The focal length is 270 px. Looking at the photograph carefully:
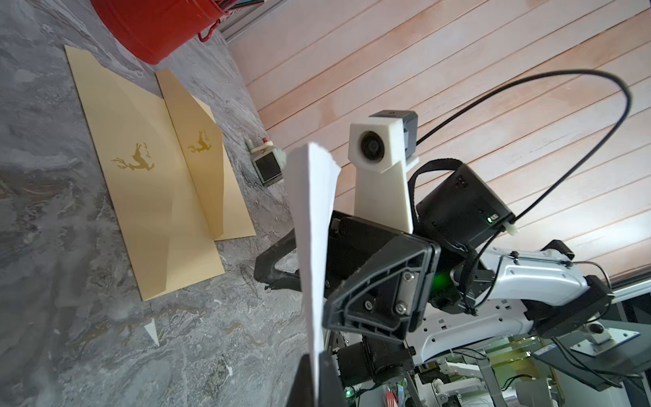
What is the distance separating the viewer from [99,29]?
0.917 ft

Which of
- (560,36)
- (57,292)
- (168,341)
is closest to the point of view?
(57,292)

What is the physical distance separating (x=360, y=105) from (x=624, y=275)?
2.617ft

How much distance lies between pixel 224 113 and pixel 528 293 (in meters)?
0.55

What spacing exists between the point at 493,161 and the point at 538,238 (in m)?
0.23

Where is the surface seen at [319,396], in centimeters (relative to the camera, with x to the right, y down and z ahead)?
(-0.2, 5.0, 7.1)

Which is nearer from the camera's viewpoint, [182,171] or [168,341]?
[168,341]

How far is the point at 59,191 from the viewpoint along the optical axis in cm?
18.0

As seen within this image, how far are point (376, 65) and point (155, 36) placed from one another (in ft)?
1.78

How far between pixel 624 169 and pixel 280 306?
87.3 centimetres

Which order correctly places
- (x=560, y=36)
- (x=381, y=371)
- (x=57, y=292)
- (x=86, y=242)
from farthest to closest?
(x=560, y=36) → (x=381, y=371) → (x=86, y=242) → (x=57, y=292)

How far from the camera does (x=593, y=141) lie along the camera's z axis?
66.5 centimetres

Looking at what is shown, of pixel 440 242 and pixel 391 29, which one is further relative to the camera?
pixel 391 29

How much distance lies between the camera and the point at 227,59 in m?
0.64

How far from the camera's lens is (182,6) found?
0.29m

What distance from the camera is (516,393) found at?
2.455 feet

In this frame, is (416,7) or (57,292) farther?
(416,7)

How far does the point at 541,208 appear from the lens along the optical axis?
0.71 m

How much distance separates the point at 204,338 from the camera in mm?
244

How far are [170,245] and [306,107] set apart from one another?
1.902ft

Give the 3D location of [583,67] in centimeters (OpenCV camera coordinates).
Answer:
(61.1, -30.0, 65.7)

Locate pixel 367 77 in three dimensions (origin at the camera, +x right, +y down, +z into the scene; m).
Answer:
(0.109, -0.309, 0.717)

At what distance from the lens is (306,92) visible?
2.434 feet
